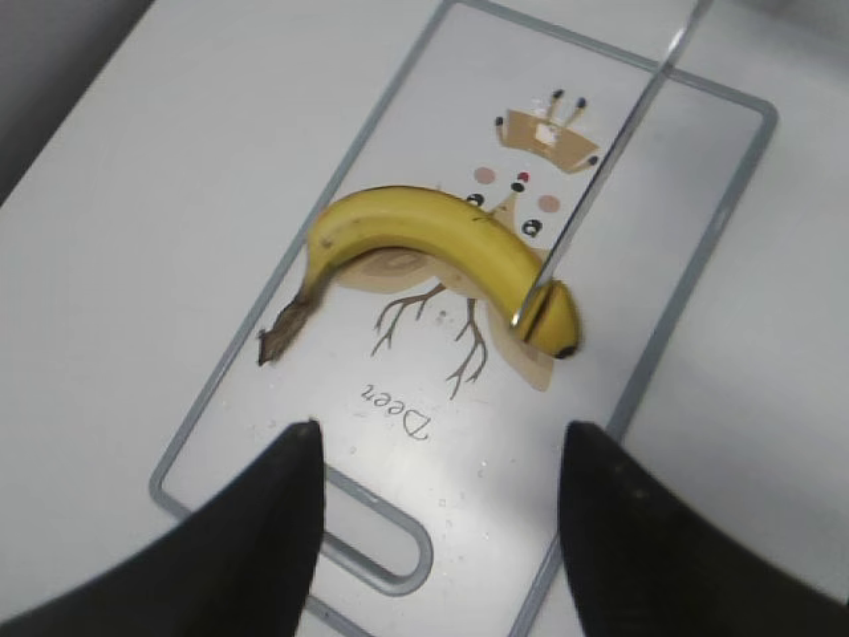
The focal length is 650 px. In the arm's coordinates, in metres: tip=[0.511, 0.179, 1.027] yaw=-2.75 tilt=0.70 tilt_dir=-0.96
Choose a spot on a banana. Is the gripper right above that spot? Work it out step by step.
Banana: pixel (425, 240)
Spot straight below the gripper: (516, 502)
Offset right in the picture ~ -0.044 m
Offset up in the picture ~ 0.137 m
Picture right, in the arm's axes = (cos(yaw), sin(yaw)) = (cos(-2.75), sin(-2.75)) = (-0.924, -0.382)
Picture up, in the arm's axes = (-sin(yaw), cos(yaw)) = (0.382, -0.924)
Move = offset right * picture right + offset up * picture up = -0.044 * (-0.924, -0.382) + 0.137 * (0.382, -0.924) = (0.093, -0.110) m
New position = tip + move = (0.511, 0.179) + (0.093, -0.110) = (0.604, 0.069) m
Distance to move = sqrt(0.093**2 + (-0.110)**2) = 0.144 m
Lined up (within 0.02 m)? 0.144 >= 0.02, so no
